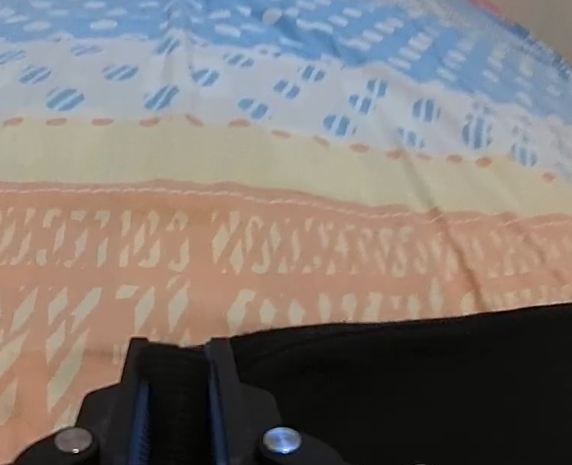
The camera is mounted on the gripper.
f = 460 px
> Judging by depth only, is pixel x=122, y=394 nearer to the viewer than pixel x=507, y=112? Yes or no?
yes
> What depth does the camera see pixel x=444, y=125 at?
roughly 419 millimetres
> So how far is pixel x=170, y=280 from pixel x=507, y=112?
roughly 475 millimetres
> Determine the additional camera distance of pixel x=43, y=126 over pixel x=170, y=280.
roughly 58 millimetres
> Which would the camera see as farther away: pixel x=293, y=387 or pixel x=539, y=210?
pixel x=539, y=210
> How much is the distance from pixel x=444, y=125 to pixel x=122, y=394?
roughly 407 millimetres
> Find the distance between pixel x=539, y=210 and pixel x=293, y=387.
roughly 318 millimetres
